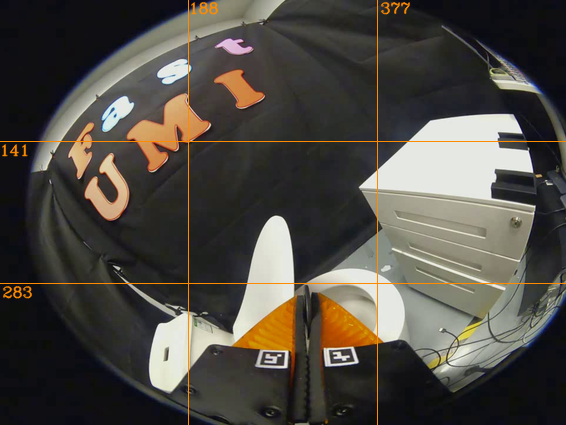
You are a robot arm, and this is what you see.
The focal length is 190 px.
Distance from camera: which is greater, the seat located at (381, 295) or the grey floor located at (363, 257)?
The grey floor.
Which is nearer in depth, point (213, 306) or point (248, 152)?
Point (248, 152).
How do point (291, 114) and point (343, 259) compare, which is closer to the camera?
Point (291, 114).
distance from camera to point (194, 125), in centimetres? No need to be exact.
About 82 cm.
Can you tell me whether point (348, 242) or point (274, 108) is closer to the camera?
Point (274, 108).
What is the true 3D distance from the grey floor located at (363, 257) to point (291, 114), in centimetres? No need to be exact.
About 118 cm.
